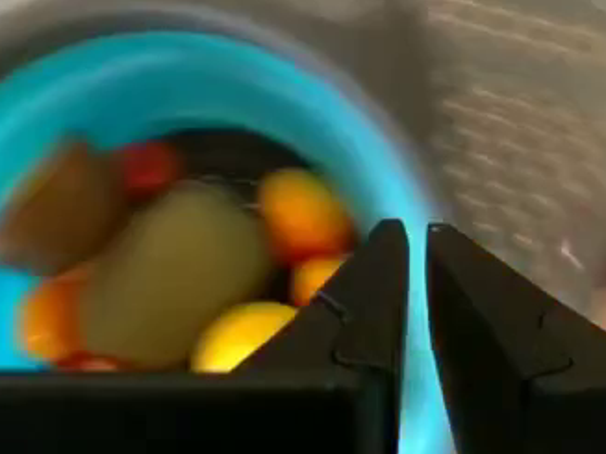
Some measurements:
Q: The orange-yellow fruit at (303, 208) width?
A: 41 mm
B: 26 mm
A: B: 26 mm
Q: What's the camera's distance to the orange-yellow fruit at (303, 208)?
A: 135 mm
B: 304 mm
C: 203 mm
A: C: 203 mm
